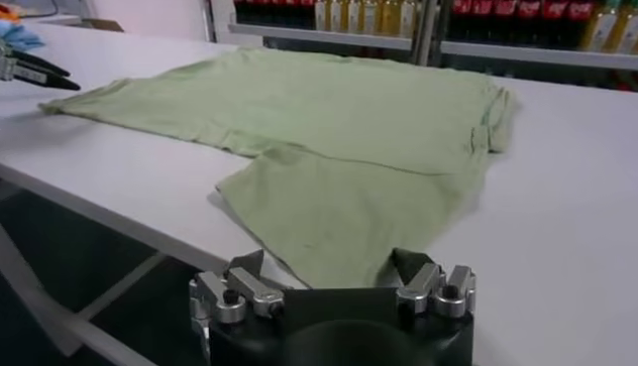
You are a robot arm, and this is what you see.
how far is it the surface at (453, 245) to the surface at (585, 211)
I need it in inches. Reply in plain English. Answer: They're about 5.5 in apart.
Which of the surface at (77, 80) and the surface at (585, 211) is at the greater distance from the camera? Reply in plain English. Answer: It would be the surface at (77, 80).
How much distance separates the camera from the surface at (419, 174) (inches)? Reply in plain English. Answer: The surface at (419, 174) sits about 13.2 in away.
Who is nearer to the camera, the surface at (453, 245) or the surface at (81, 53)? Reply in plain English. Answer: The surface at (453, 245) is closer.
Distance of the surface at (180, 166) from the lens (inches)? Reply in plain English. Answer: Maybe 14.0 in.
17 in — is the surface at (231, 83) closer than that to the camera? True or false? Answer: False
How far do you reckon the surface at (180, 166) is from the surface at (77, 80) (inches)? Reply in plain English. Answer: Looks like 17.0 in.
